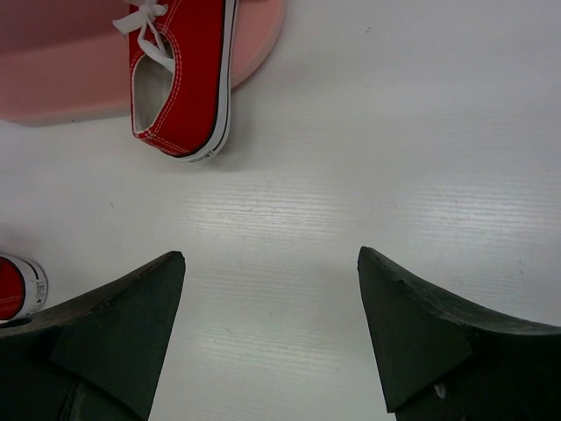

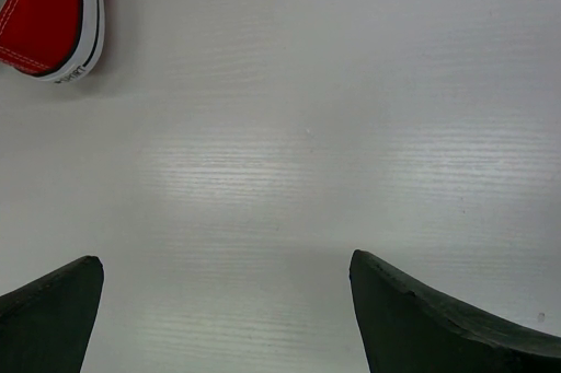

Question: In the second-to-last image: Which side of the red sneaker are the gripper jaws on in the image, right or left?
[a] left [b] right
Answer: b

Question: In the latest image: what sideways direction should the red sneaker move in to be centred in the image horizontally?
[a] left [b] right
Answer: b

